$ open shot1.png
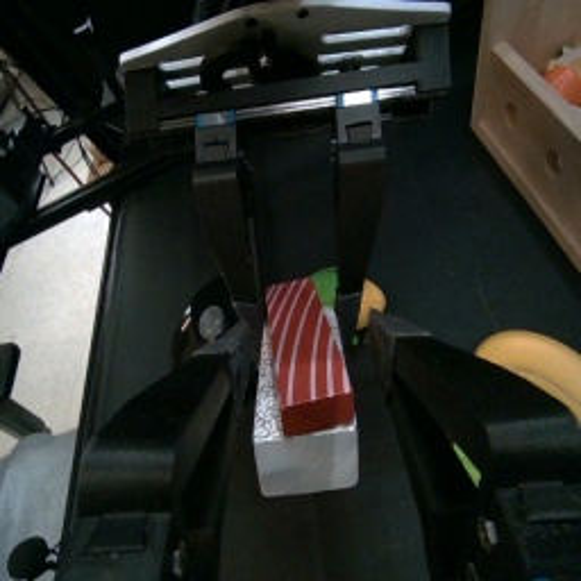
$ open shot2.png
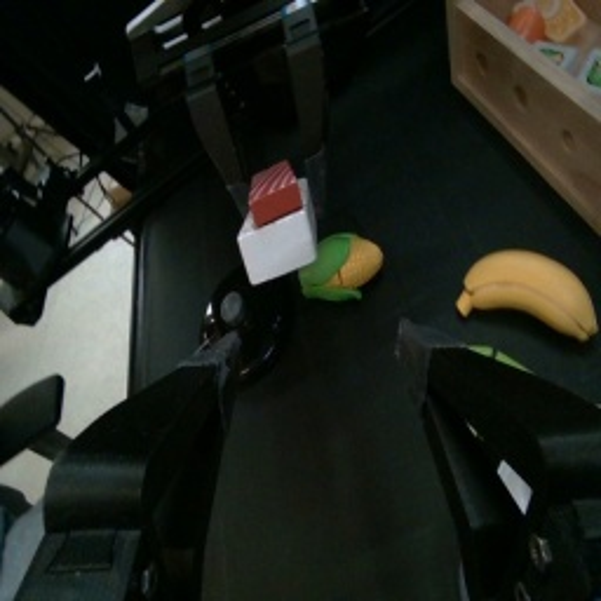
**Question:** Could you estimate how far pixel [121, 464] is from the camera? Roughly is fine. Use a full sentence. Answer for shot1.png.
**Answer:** Measured from the camera, pixel [121, 464] is 7 cm away.

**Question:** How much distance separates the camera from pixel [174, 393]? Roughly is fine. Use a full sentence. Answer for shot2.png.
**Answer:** Pixel [174, 393] has a depth from the camera of 10 cm.

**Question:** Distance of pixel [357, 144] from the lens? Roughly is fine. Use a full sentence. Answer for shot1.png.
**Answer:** From the lens, pixel [357, 144] is about 15 cm away.

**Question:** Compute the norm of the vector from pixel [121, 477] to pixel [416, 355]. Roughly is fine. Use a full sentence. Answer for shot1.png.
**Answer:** The Euclidean distance from pixel [121, 477] to pixel [416, 355] measures 8 cm.

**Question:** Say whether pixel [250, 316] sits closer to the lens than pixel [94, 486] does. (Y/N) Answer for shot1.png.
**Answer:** N

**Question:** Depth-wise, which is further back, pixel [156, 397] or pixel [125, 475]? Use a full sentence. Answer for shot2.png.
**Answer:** Out of pixel [156, 397] and pixel [125, 475], the one further from the camera is pixel [156, 397].

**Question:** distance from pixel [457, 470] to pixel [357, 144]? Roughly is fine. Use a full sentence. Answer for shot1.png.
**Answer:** The distance from pixel [457, 470] to pixel [357, 144] is 10 cm.

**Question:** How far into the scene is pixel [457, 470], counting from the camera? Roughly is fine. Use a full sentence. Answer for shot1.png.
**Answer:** The depth of pixel [457, 470] is 11 cm.

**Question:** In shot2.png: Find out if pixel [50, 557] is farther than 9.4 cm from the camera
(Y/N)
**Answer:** N

